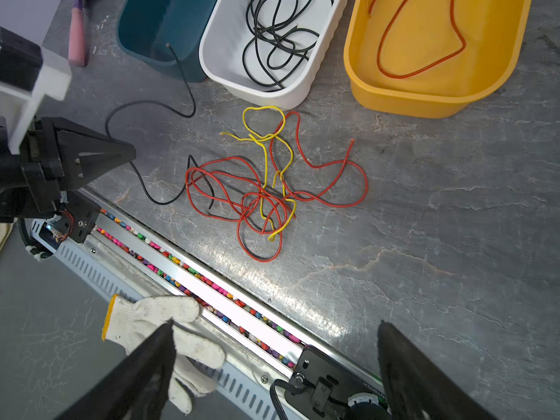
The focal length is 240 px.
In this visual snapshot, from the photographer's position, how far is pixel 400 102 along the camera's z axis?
10.32 inches

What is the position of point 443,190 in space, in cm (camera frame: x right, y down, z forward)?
(19.9, -2.2, 28.9)

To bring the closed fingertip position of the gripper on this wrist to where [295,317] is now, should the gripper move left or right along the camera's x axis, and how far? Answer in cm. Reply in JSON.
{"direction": "right", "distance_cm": 2.4}

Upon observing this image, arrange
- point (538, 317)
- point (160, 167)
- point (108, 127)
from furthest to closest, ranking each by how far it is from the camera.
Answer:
point (108, 127) → point (160, 167) → point (538, 317)

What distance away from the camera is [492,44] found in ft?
0.864

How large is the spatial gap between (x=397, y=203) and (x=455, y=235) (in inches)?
2.78

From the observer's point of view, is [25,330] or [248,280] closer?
[248,280]

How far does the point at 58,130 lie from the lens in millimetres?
248

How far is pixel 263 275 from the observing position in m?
0.336

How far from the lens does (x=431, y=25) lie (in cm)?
30.3

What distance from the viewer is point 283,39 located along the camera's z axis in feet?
1.150

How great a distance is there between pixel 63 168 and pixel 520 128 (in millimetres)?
518

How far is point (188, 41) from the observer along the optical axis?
39.8 cm

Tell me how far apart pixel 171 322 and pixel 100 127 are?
1.198 feet

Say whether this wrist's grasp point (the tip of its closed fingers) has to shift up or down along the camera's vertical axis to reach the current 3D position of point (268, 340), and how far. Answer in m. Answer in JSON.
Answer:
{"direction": "down", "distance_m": 0.119}

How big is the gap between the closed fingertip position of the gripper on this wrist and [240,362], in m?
0.286

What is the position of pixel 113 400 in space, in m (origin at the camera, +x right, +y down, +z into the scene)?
(-0.043, 0.046, 0.062)

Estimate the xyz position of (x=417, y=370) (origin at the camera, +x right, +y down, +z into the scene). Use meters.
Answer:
(0.036, 0.040, 0.064)

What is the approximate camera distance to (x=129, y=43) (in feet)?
1.223

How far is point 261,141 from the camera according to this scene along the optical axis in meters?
0.354

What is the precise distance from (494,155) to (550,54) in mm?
127

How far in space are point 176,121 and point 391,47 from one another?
34.4cm

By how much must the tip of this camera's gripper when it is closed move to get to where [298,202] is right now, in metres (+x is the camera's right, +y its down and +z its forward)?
(0.029, -0.058, 0.236)

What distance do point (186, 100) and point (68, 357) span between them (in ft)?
1.506

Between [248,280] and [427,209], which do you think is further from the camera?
[248,280]

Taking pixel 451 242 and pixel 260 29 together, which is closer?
pixel 451 242

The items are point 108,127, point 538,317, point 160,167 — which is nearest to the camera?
point 538,317
